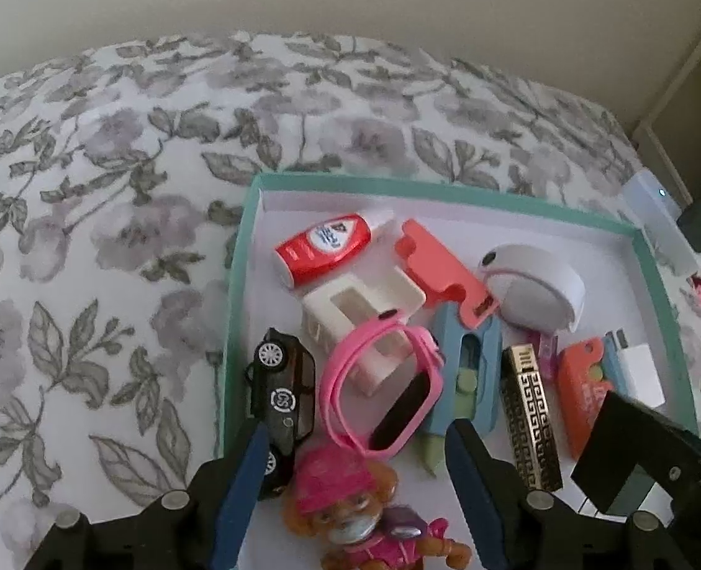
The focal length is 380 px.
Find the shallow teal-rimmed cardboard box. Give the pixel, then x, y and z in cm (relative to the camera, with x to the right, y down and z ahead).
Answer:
(660, 300), at (23.3, 0.4, 21.8)

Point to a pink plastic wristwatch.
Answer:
(387, 388)

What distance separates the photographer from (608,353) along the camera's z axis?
177mm

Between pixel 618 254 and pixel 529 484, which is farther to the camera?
pixel 618 254

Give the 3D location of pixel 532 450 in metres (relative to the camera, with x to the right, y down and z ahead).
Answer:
(0.089, 0.078, 0.157)

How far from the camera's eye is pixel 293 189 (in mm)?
216

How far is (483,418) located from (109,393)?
18.9cm

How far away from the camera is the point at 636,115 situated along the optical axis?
43.1 centimetres

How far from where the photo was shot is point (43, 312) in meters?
0.178

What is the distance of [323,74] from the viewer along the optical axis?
0.315m

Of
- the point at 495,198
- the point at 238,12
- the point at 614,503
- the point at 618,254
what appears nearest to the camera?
the point at 614,503

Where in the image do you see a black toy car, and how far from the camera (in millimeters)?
(281, 393), 146 millimeters

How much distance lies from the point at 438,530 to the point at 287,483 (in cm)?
6.9

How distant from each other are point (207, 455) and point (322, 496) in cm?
6.6

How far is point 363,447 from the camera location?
15.3 centimetres

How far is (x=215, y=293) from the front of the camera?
0.199 m

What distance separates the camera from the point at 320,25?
1.257 ft

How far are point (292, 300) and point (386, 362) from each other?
0.224ft

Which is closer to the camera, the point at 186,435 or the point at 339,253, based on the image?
the point at 186,435

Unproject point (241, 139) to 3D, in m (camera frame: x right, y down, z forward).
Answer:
(-0.078, -0.107, 0.256)
